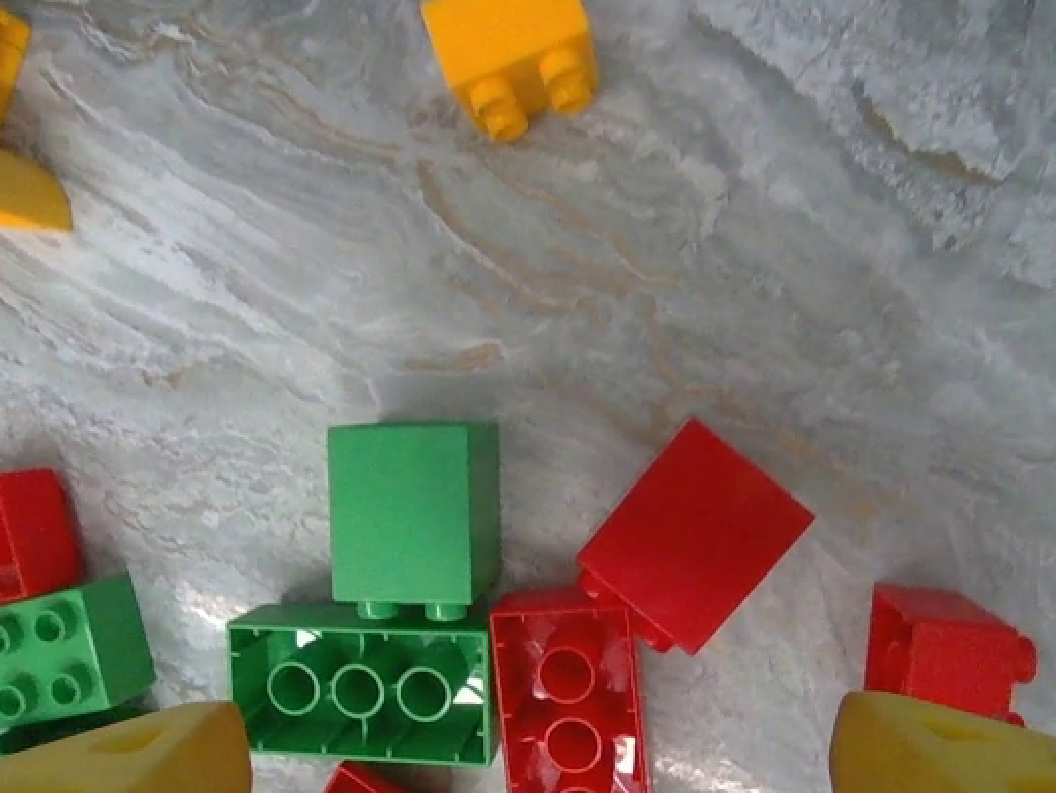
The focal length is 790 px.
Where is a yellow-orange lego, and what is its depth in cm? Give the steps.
Pixel: (510, 33)
Edge pixels: (445, 79), (584, 19)
Size in the image = sqrt((584 - 445)^2 + (79 - 19)^2) = 151 px
True size ≈ 3.1 cm
Distance = focal length * true size / size in the image = 790 * 3.1 / 151 = 16.2 cm
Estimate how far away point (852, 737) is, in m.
0.09
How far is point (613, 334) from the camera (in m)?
0.19
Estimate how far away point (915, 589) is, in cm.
18.0
